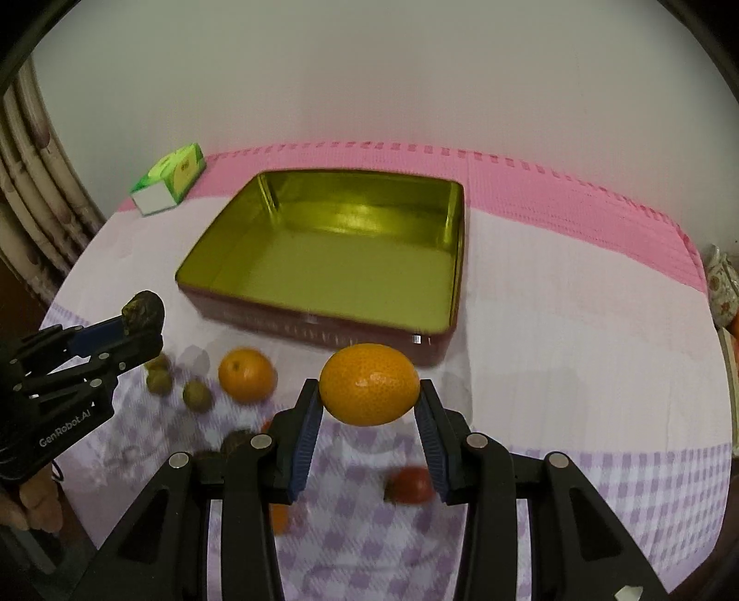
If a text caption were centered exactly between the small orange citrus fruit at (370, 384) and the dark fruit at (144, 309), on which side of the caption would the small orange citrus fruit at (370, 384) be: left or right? Right
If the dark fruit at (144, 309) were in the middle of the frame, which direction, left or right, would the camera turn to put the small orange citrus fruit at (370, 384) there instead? Right
